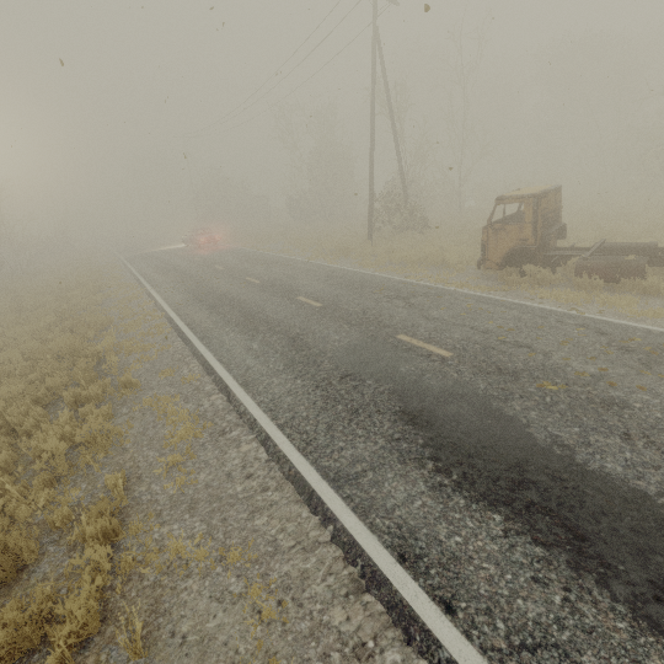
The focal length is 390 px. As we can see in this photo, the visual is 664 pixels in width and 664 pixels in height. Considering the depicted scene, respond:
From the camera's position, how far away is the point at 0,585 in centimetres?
444

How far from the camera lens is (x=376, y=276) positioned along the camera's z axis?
14611mm

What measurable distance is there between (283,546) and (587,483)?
3.38 m

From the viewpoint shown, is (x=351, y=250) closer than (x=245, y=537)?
No

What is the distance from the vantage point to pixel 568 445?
4.98 metres

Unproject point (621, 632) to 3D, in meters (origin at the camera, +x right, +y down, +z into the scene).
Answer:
(2.18, 2.27, 3.13)

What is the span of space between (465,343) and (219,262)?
56.3 ft

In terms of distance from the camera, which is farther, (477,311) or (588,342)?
(477,311)

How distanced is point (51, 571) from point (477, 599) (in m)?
4.62

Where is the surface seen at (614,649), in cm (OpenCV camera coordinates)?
(206, 233, 304)

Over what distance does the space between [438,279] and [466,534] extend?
33.3 ft

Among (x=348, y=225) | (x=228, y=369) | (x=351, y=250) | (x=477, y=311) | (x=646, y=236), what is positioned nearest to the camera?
(x=228, y=369)

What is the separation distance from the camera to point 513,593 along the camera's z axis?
3500 millimetres

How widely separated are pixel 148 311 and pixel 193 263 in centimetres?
925

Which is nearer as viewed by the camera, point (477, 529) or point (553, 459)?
point (477, 529)

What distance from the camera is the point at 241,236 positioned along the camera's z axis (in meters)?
33.4

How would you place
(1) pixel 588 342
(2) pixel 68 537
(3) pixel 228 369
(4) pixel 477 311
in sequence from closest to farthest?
(2) pixel 68 537, (1) pixel 588 342, (3) pixel 228 369, (4) pixel 477 311

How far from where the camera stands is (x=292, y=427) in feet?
20.5

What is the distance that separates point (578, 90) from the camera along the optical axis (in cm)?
2932

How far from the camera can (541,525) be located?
4.04m

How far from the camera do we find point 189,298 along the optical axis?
15152 millimetres
